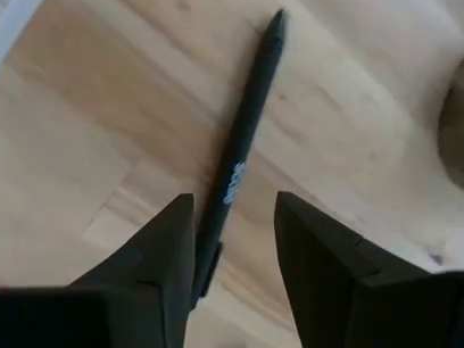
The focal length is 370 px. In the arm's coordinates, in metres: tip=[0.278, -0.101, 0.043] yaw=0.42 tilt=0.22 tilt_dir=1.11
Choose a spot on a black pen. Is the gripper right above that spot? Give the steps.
Black pen: at (232, 164)
Going straight down, the gripper lands at: (201, 159)
Gap right in the image ≈ 0.012 m
Gap up in the image ≈ -0.002 m
Image right, in the arm's axes = (cos(yaw), sin(yaw)) = (cos(0.42), sin(0.42)) = (0.913, 0.408)
Image up, in the arm's axes = (-sin(yaw), cos(yaw)) = (-0.408, 0.913)
Move = gap right × image right + gap up × image up = 0.012 × (0.913, 0.408) + (-0.002) × (-0.408, 0.913) = (0.012, 0.003) m
Goal = tip + move = (0.278, -0.101) + (0.012, 0.003) = (0.290, -0.098) m
Length of the move = √(0.012² + 0.003²) = 0.012 m
Lined up (within 0.02 m)? 0.012 < 0.02, so yes
